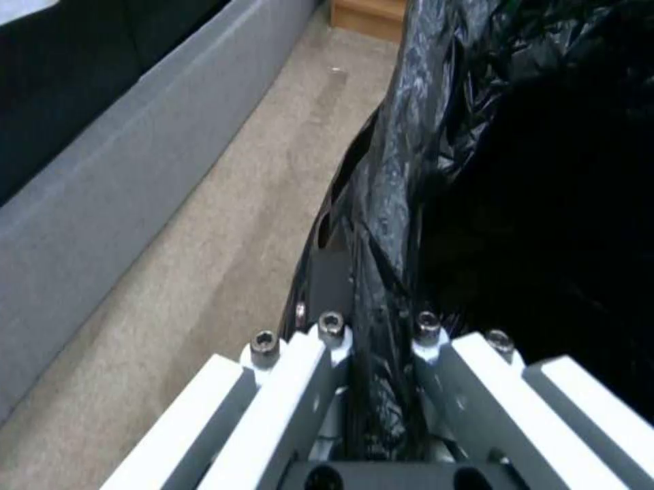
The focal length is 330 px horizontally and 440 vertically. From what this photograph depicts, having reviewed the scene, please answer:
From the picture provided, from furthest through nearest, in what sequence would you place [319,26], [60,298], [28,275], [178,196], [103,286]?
[319,26]
[178,196]
[103,286]
[60,298]
[28,275]

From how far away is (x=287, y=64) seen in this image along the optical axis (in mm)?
909

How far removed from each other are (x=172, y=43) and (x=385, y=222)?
57.3 cm

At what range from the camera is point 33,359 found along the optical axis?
0.42 meters

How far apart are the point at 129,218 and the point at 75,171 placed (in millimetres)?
107

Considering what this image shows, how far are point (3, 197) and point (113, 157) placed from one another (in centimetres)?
12.6

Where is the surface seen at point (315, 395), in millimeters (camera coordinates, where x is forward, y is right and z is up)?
(84, -3, -28)

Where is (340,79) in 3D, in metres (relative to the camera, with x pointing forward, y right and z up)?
(0.890, 0.034, 0.331)

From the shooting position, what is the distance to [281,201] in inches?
25.69

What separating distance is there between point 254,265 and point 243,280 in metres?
0.03

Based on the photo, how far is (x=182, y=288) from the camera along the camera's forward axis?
54.2 centimetres

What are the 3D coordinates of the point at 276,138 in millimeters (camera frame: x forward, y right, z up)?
(749, -114, 179)

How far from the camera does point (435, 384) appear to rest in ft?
0.31

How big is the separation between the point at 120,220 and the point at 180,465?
525mm

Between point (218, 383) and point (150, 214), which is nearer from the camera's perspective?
point (218, 383)

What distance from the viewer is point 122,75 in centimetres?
47.3

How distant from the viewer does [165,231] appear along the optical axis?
23.44 inches

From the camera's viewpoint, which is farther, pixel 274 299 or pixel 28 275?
pixel 274 299

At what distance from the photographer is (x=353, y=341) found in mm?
100

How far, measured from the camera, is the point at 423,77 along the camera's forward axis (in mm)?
121

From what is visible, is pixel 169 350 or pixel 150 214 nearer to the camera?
pixel 169 350

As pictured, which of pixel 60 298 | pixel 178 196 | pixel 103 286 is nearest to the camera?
pixel 60 298

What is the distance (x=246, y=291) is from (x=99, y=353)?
0.22 meters
